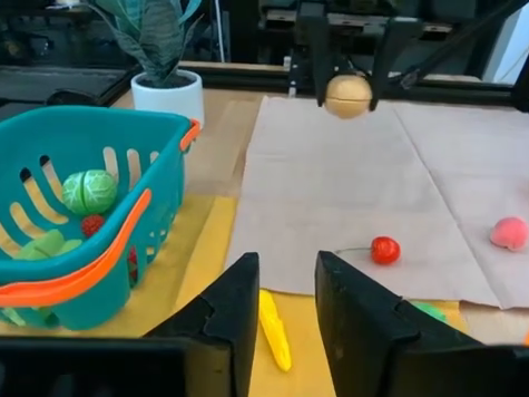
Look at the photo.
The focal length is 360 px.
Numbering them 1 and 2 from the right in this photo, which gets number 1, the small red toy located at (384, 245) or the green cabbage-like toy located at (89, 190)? the small red toy
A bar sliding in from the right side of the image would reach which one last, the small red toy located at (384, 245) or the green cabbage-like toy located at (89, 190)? the green cabbage-like toy
